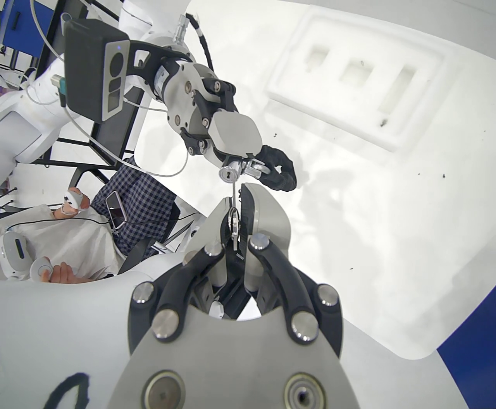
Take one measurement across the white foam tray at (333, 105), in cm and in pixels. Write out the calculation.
Real size ≈ 22.4 cm
Edge pixels: (340, 127), (386, 22)
Size in pixels = √((386 - 340)² + (127 - 22)²) = 115 px
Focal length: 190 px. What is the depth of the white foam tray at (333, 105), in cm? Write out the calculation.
Distance = focal length × real size / size in pixels = 190 × 22.4 / 115 = 37.0 cm
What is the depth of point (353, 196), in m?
0.396
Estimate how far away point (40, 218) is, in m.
0.606
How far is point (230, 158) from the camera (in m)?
0.167
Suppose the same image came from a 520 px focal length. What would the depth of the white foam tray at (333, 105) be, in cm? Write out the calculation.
Distance = focal length × real size / size in pixels = 520 × 22.4 / 115 = 101.3 cm
